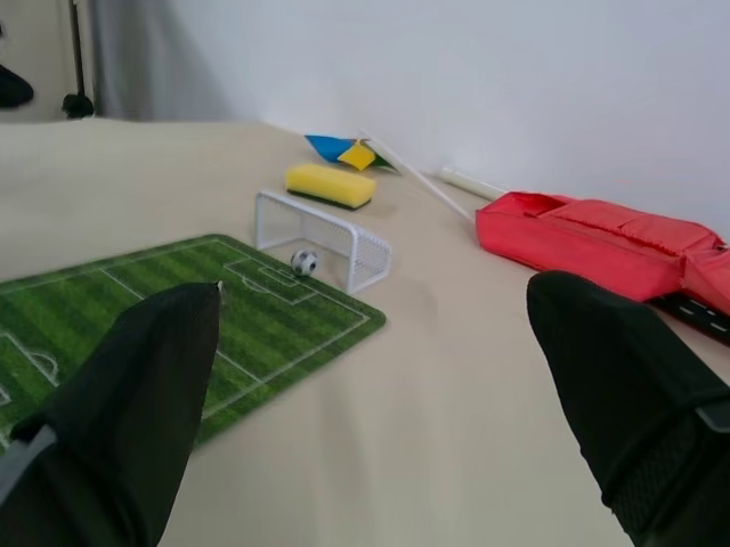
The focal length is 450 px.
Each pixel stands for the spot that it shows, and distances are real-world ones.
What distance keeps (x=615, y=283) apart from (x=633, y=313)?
15.39 inches

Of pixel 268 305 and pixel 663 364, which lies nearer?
pixel 663 364

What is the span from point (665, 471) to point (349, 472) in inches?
6.03

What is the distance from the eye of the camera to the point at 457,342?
30.4cm

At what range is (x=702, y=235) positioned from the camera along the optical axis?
1.526ft

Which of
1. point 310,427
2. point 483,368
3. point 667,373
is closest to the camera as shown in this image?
point 667,373

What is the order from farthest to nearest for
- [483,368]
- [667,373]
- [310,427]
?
[483,368] → [310,427] → [667,373]

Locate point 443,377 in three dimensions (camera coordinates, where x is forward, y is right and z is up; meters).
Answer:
(0.266, 0.049, -0.062)

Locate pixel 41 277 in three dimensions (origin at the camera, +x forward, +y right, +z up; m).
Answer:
(0.299, -0.213, -0.004)

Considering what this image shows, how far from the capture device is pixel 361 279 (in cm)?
35.1

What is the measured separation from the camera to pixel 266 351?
263 millimetres

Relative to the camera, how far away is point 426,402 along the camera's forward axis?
9.61 inches

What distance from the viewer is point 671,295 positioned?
40.5 centimetres

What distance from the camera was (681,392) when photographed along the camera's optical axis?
0.060 meters

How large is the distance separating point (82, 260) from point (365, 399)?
0.239m

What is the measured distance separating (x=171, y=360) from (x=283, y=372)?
0.183 m

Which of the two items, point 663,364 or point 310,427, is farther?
point 310,427

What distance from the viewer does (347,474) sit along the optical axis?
194mm

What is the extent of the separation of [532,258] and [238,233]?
11.50 inches

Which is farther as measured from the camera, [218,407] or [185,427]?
[218,407]

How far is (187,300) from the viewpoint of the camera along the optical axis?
0.082 m

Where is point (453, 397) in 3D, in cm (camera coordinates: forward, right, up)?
(25.1, 5.2, -7.0)

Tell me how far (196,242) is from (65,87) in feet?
3.263
